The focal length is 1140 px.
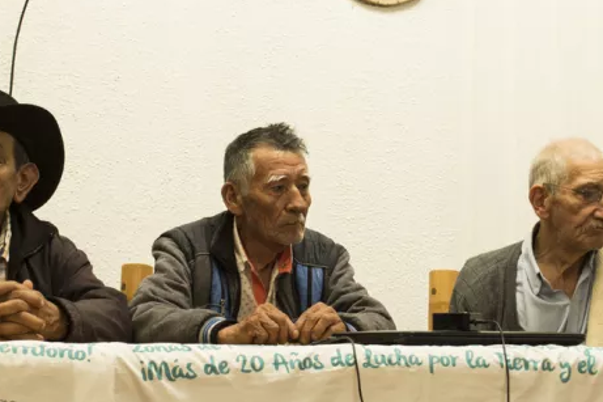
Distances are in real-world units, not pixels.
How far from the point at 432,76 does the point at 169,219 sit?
1.02 m

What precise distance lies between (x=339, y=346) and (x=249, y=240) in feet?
3.87

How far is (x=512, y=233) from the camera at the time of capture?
13.2ft

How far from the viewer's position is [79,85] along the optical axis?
3663 millimetres

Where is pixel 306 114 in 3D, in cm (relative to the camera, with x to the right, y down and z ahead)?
(2, -29, 383)

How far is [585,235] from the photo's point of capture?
3012 mm

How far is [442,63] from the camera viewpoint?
155 inches

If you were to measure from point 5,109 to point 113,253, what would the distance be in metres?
1.00

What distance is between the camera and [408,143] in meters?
3.89

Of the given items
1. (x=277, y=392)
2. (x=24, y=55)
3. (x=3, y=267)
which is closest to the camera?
(x=277, y=392)

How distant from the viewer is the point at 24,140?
2.88 meters

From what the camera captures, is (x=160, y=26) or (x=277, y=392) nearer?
(x=277, y=392)

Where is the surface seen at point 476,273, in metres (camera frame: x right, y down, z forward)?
(0.48, 0.20, 3.12)

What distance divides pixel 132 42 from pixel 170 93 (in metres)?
0.20

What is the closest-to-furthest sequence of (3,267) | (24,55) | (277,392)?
1. (277,392)
2. (3,267)
3. (24,55)

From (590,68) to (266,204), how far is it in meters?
1.69

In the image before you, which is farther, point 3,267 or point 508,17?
point 508,17

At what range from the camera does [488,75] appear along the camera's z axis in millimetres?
4048

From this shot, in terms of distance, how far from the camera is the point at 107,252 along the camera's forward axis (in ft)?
12.0

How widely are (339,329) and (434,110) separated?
1573 mm

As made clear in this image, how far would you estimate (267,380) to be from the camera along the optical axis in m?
1.89

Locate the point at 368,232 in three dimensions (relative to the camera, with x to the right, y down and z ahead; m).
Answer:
(0.22, 0.11, 3.84)

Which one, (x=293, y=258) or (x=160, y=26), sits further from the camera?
(x=160, y=26)
